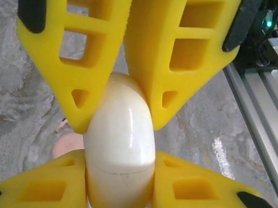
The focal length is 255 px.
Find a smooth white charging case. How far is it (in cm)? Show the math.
Location: (121, 142)
Edges: (85, 149), (154, 143)
Span in pixels = √((154 - 85)² + (149 - 143)²) = 69 px
True span ≈ 2.0 cm
Depth = focal length × true span / span in pixels = 255 × 2.0 / 69 = 7.4 cm
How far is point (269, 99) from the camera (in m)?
0.366
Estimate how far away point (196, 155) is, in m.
0.319
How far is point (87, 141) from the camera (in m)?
0.073
